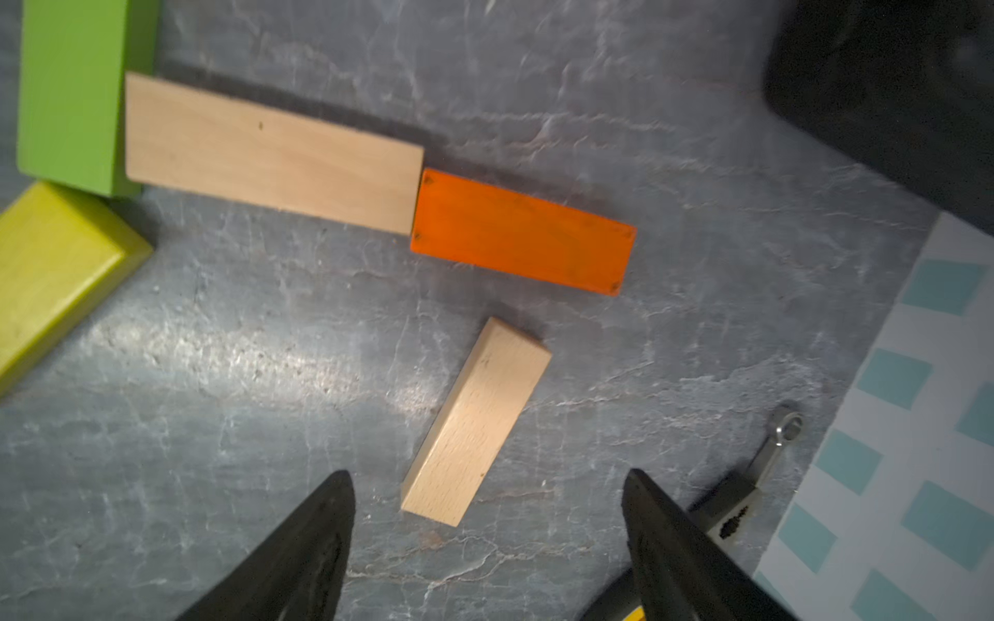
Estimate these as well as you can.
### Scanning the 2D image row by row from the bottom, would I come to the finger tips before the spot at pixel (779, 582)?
No

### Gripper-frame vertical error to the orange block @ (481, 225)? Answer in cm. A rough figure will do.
up 5

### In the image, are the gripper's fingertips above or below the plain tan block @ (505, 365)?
Below

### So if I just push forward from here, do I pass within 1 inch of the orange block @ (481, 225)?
No

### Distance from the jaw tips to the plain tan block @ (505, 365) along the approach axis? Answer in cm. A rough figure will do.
6

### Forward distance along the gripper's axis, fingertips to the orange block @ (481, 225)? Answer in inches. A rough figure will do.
3

